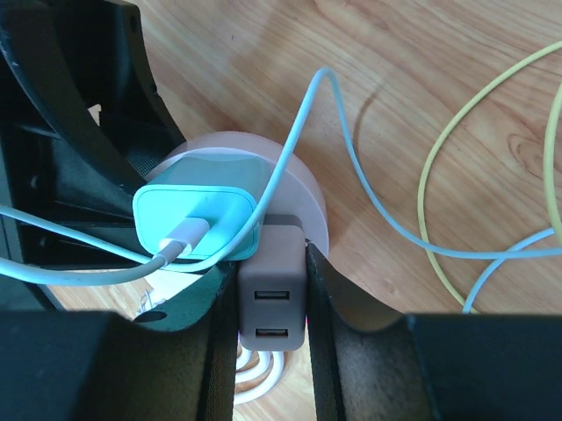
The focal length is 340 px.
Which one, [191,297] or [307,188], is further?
[307,188]

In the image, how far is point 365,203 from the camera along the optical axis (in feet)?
0.628

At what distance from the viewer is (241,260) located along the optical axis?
120mm

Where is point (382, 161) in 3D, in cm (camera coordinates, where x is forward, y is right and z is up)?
(18.3, 5.7, 2.5)

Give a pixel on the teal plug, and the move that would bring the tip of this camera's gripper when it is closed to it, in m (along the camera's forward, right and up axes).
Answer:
(162, 207), offset (-0.036, -0.037, 0.021)

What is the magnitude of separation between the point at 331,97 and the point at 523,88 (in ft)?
0.293

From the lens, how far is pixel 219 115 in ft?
0.728

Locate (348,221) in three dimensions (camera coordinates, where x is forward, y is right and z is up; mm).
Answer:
(198, 41, -7)

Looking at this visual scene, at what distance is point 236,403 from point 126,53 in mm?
248

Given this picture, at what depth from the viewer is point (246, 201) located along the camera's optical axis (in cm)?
11.0

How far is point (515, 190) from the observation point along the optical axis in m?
0.159

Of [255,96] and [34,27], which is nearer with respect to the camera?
[34,27]

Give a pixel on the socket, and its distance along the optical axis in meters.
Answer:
(303, 188), 0.151 meters

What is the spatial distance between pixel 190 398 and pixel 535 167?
172mm

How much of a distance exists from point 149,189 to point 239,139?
0.167ft

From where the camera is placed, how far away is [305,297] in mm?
120

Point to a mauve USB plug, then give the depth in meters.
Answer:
(270, 303), 0.119 meters

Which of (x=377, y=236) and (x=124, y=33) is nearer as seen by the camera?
(x=124, y=33)

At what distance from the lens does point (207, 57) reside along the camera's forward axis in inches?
8.57

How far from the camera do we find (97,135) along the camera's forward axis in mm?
125
